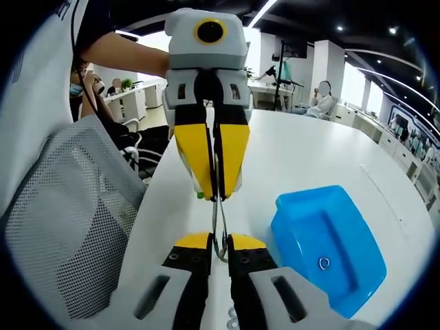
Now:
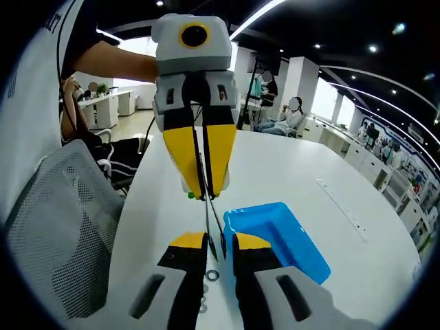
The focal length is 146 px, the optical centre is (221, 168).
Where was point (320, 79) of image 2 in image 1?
[346, 63]
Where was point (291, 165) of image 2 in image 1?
[333, 147]
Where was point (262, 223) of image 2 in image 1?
[316, 211]
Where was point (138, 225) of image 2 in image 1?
[163, 214]
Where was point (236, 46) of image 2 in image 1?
[259, 32]
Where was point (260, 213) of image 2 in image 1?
[316, 198]
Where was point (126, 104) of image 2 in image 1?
[153, 96]
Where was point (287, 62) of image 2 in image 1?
[312, 47]
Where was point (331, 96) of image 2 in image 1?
[360, 81]
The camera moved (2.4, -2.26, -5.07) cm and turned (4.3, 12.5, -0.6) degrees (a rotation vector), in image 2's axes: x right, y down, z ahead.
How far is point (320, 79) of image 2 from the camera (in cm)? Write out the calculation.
In image 1: (346, 63)
Lens distortion: too large to triangulate
Depth by eye ≈ 332.1 cm
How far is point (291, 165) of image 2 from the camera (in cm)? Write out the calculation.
In image 1: (333, 147)
Lens distortion: too large to triangulate
Depth by eye ≈ 51.1 cm
